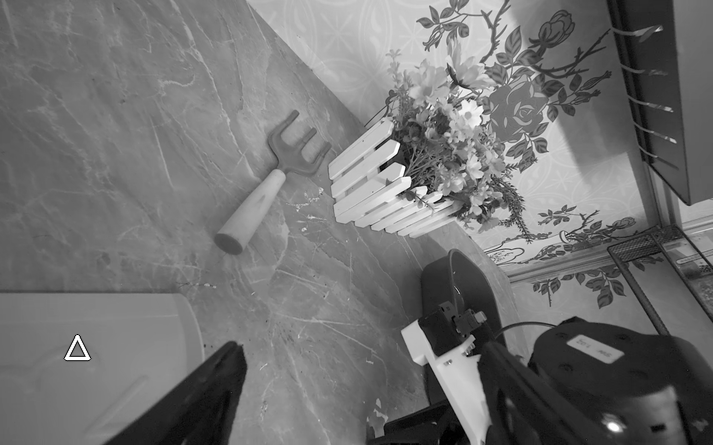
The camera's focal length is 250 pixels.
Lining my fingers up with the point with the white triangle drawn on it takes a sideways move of 162 mm to the left.
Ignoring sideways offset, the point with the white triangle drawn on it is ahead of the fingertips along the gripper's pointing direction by 34 mm.
